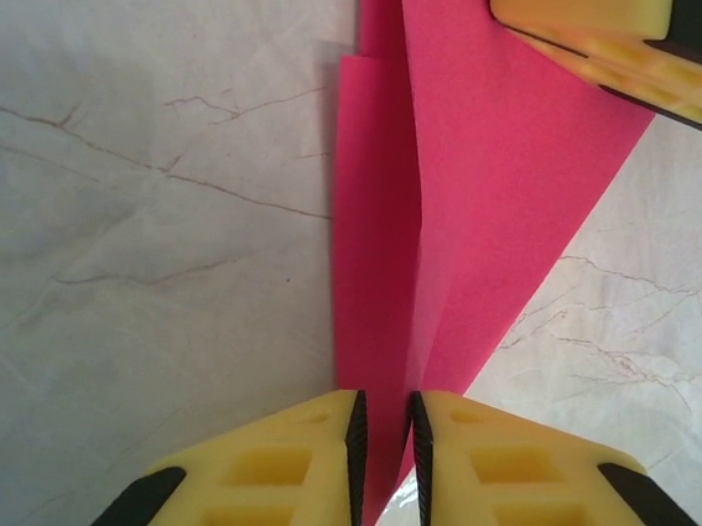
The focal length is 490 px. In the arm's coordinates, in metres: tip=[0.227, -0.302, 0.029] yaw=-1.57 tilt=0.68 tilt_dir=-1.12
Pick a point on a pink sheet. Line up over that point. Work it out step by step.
Pink sheet: pixel (479, 154)
Going straight down, the gripper lands at: (367, 398)
Offset right in the image ≈ 0.029 m
Offset up in the image ≈ 0.049 m
Image right, in the arm's axes = (cos(yaw), sin(yaw)) = (cos(-1.57), sin(-1.57)) = (0.001, -1.000)
Image up, in the arm's axes = (-sin(yaw), cos(yaw)) = (1.000, 0.001)
Move = offset right · image right + offset up · image up = 0.029 · (0.001, -1.000) + 0.049 · (1.000, 0.001) = (0.049, -0.029) m
Goal = tip + move = (0.227, -0.302) + (0.049, -0.029) = (0.276, -0.331) m
Distance to move = √(0.049² + (-0.029)²) = 0.057 m
Lined up before moving (within 0.02 m)? 0.057 ≥ 0.02, so no
